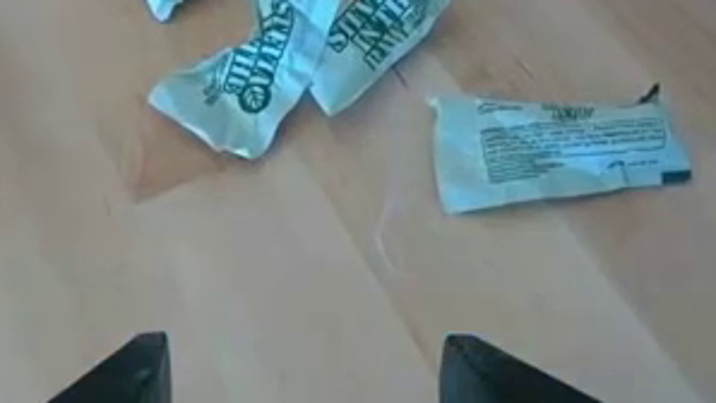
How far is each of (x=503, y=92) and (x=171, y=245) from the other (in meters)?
0.094

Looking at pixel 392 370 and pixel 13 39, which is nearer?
pixel 392 370

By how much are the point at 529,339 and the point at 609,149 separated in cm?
5.0

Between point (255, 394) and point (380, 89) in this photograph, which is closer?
point (255, 394)

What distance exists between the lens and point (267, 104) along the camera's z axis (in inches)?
7.81

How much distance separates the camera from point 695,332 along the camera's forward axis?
0.180 m

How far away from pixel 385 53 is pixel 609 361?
9.2cm

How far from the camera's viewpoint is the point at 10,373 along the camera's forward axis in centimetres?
16.6

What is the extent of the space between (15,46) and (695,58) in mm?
184

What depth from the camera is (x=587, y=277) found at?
18.6 centimetres

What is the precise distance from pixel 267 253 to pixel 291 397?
0.035m

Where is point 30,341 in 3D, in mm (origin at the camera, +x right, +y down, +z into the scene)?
(-76, 32, 170)

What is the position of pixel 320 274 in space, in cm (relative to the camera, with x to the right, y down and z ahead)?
(-0.9, 1.7, 18.2)

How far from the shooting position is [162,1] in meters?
0.217

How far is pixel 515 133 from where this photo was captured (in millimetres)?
195

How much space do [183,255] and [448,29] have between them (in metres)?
0.096

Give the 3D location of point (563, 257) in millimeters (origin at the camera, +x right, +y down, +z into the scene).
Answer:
(46, 13, 187)

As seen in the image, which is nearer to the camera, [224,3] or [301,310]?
[301,310]

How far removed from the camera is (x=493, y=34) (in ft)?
0.721

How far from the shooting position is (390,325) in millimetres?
177

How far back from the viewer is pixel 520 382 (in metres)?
0.092
